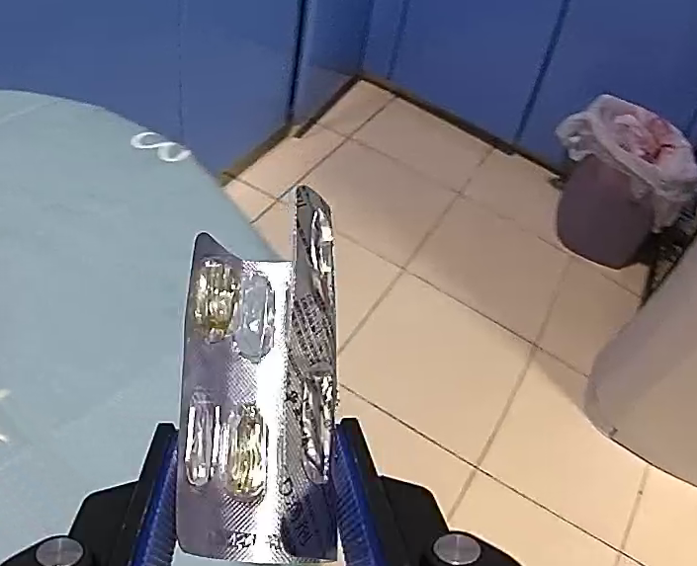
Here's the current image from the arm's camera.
Query: Is the spot at <588, 155> nearer than 0.6 m to the camera or not?
Result: No.
Query: How far away does the spot at <300, 108> sit from the point where this was shot?
Result: Somewhere near 1.339 m.
Query: Depth reading at the spot at <374, 329>?
Result: It's roughly 1.068 m from the lens.
Query: Which one is closer to the lens, the spot at <689, 110> or the spot at <84, 538>, in this image?
Result: Should be the spot at <84, 538>.
Query: Please report the distance between the lens and the spot at <127, 320>.
Result: Roughly 0.283 m from the viewpoint.
Query: Please compute the straight-line distance between the spot at <374, 329> and the spot at <84, 538>.
Result: It's about 0.996 m.
Query: What depth does the camera see the spot at <85, 77> at?
Result: I'd say 0.723 m.
Query: how far away is the spot at <85, 77> from the spot at <689, 110>
Result: About 1.221 m.
